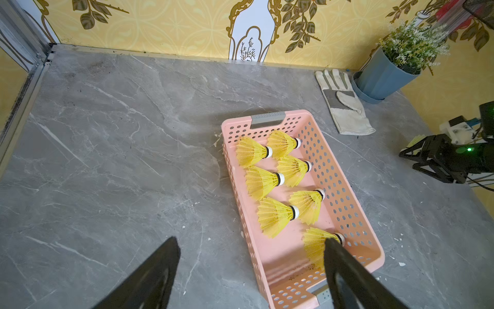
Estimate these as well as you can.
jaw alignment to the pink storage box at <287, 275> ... 7.1 centimeters right; 24.2 centimeters down.
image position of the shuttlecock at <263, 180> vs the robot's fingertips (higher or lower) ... Higher.
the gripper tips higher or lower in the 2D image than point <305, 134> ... Lower.
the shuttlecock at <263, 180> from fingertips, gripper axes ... 2.9 centimeters right; 11.0 centimeters down; 20.5 centimeters forward.
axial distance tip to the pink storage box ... 12.0 centimeters.
